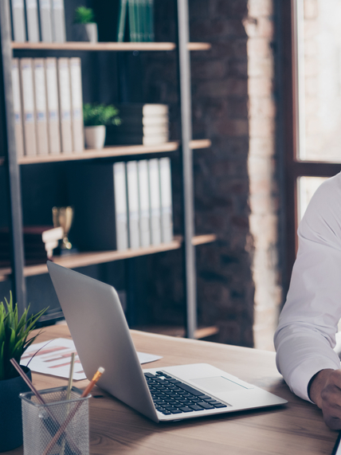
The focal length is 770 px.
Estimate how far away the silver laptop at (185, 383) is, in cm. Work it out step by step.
Edge pixels: (46, 262), (266, 406)
Actual size ≈ 41.6 cm
Size in the image = sqrt((266 - 46)^2 + (406 - 262)^2) = 263 px
Distance = focal length * actual size / size in the image = 770 * 41.6 / 263 = 121.8 cm
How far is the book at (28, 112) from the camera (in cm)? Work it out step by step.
Edge pixels: (25, 57), (31, 155)
Actual size ≈ 32.6 cm
Size in the image = sqrt((31 - 25)^2 + (155 - 57)^2) = 98 px
Distance = focal length * actual size / size in the image = 770 * 32.6 / 98 = 256.1 cm
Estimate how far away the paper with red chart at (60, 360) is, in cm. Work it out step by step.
Edge pixels: (20, 362), (161, 356)
Actual size ≈ 27.1 cm
Size in the image = sqrt((161 - 20)^2 + (362 - 356)^2) = 141 px
Distance = focal length * actual size / size in the image = 770 * 27.1 / 141 = 148.0 cm
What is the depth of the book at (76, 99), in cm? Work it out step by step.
Edge pixels: (74, 57), (78, 152)
Actual size ≈ 33.9 cm
Size in the image = sqrt((78 - 74)^2 + (152 - 57)^2) = 95 px
Distance = focal length * actual size / size in the image = 770 * 33.9 / 95 = 274.8 cm
